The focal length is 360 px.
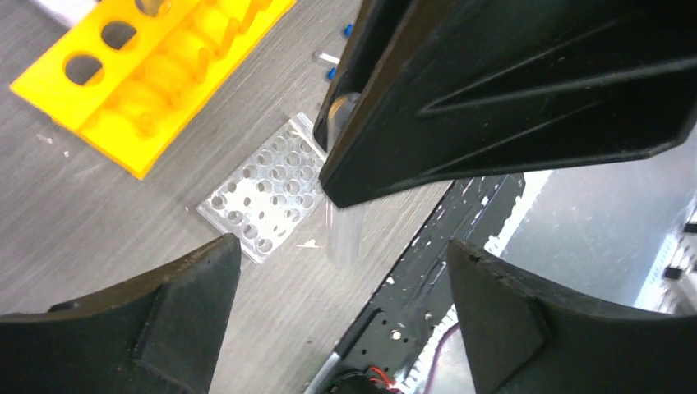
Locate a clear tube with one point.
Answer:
(345,234)

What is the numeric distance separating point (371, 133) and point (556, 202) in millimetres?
570

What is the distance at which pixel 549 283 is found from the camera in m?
0.093

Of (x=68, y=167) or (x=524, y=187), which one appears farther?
(x=524, y=187)

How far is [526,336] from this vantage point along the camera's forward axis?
0.083 metres

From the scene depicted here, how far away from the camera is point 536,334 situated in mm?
78

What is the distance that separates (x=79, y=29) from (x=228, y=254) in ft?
0.641

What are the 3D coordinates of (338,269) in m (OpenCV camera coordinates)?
(-0.011, 0.079, 0.397)

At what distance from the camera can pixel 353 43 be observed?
0.087m

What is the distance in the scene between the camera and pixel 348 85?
0.093 m

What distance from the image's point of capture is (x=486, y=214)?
487 mm

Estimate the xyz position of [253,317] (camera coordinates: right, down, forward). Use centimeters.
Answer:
(-9.5, 11.9, 35.7)

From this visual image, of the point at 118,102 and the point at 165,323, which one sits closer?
the point at 165,323

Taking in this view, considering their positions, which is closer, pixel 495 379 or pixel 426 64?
pixel 426 64

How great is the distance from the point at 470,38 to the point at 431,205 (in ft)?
1.309

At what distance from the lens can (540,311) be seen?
7.7 centimetres

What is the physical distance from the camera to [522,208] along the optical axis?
20.39 inches

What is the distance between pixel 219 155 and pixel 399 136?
29.5 centimetres
